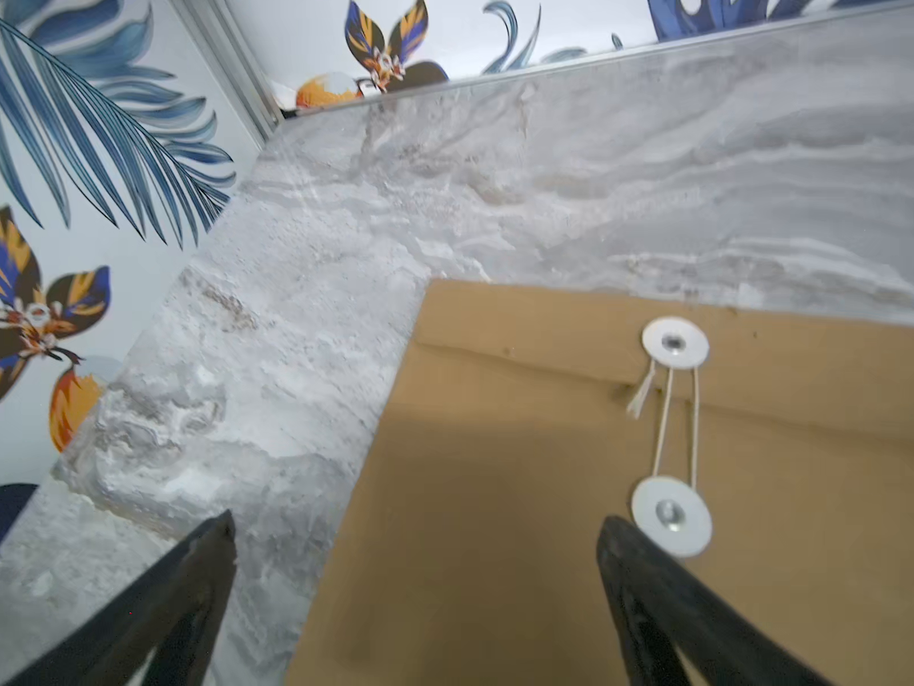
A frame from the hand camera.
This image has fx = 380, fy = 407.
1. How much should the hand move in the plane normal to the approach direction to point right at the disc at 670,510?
right: 9.2 centimeters / down: 3.1 centimeters
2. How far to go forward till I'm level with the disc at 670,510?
3.3 centimeters
